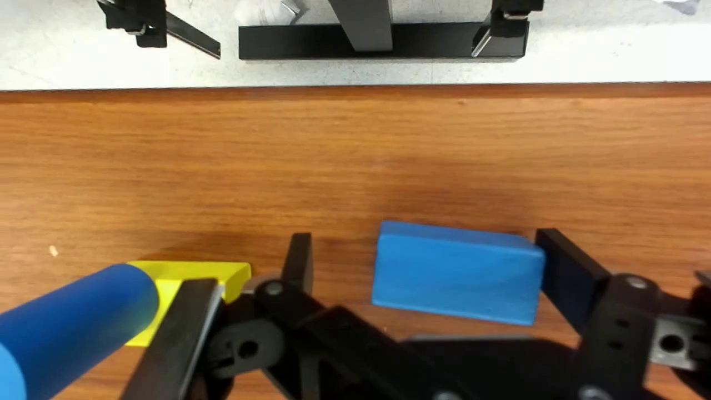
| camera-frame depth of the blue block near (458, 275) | 14.6 centimetres. |
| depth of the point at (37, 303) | 13.6 centimetres. |
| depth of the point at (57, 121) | 20.1 centimetres. |
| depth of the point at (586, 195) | 17.3 centimetres. |
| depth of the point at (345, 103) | 18.2 centimetres. |
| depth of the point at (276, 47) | 91.8 centimetres. |
